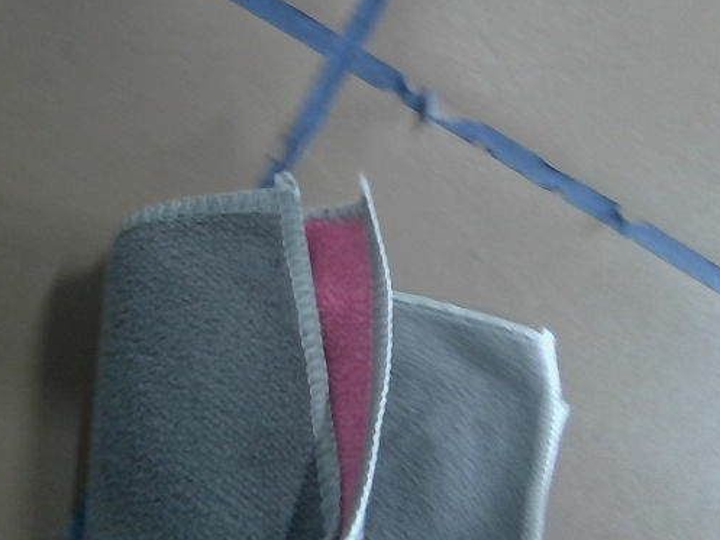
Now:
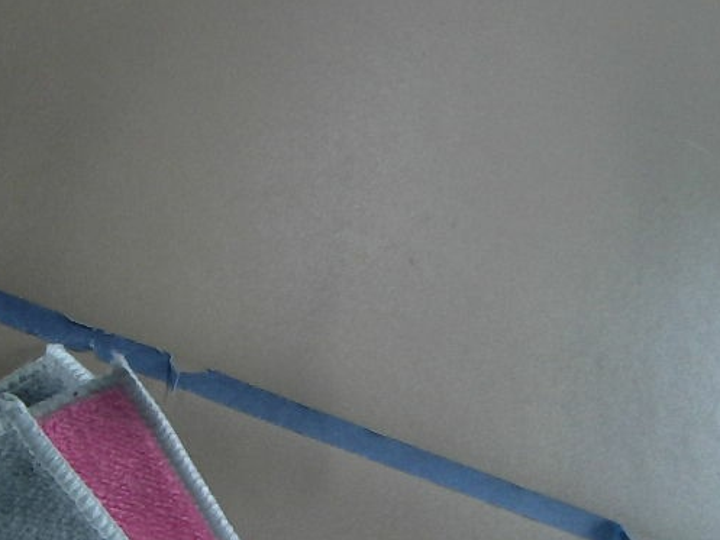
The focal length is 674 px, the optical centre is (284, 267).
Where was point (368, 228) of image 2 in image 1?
out of view
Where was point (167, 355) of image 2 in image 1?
[614, 204]
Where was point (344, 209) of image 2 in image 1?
out of view
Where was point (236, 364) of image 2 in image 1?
[663, 219]
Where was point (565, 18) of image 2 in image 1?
out of view
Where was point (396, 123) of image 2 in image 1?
out of view
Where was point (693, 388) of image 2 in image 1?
out of view
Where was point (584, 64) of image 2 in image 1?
out of view
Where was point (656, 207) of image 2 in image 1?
out of view
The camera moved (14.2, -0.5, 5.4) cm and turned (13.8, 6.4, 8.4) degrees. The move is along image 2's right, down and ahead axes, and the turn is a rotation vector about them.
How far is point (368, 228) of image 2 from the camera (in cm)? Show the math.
In image 1: out of view, so can't triangulate
Depth ≈ 27.4 cm
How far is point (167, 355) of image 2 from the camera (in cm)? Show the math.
In image 1: (614, 204)
Lens distortion: small
Without the rotation = (614, 204) rotated by (-13.8, -6.4, -8.4) degrees = (524, 326)
Parallax in x = 524 - 167 = 357 px
Pixels from centre = 524 - 284 = 240 px
Depth = (focal length * move right - pixels from centre * move ahead) / parallax = (674 * 14.2 - 240 * 5.4) / 357 = (9570.8 - 1296) / 357 = 8274.8 / 357 = 23.2 cm
